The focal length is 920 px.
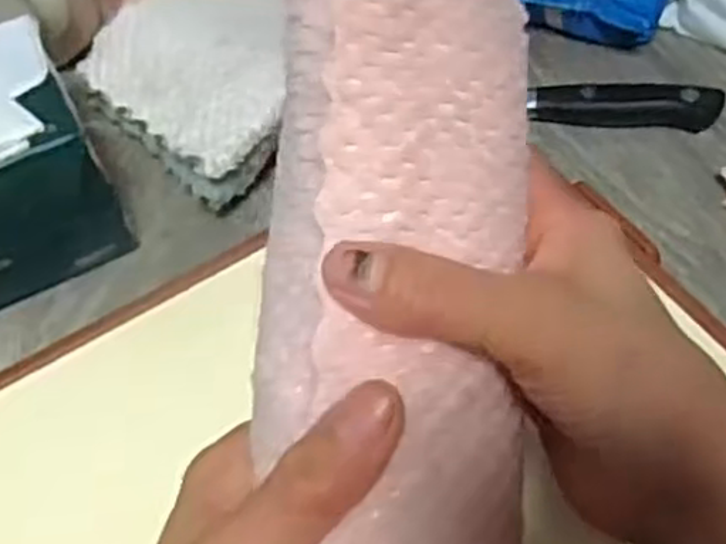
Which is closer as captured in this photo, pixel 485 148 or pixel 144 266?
pixel 485 148

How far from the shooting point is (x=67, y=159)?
38.8 cm

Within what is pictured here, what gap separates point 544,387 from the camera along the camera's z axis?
0.223m

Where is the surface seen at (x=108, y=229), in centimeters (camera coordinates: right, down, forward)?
(-10.4, -1.9, 41.9)

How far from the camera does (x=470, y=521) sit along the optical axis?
237mm

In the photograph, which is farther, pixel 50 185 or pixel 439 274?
pixel 50 185

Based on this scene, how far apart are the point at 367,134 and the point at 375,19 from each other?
0.031 m

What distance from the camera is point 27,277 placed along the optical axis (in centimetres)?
41.8

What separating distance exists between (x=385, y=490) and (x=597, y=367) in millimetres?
60

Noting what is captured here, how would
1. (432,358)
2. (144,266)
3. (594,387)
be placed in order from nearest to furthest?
(594,387) < (432,358) < (144,266)

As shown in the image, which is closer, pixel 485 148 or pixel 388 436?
pixel 388 436

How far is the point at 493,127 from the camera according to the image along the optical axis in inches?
9.95

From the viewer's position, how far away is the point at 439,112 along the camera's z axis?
0.247 metres

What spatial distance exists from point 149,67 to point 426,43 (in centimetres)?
23.8

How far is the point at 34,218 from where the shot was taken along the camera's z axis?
39.9 centimetres

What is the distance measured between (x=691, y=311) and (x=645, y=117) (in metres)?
0.125

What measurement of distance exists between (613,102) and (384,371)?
249mm

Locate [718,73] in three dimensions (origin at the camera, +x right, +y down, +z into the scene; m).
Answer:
(0.187, -0.105, 0.455)

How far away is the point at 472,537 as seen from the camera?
0.781 feet

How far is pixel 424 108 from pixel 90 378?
196mm

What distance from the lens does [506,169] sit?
25.6 centimetres

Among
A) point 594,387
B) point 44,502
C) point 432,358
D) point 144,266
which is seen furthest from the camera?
point 144,266

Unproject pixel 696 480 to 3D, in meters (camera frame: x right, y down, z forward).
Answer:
(0.081, 0.052, 0.218)
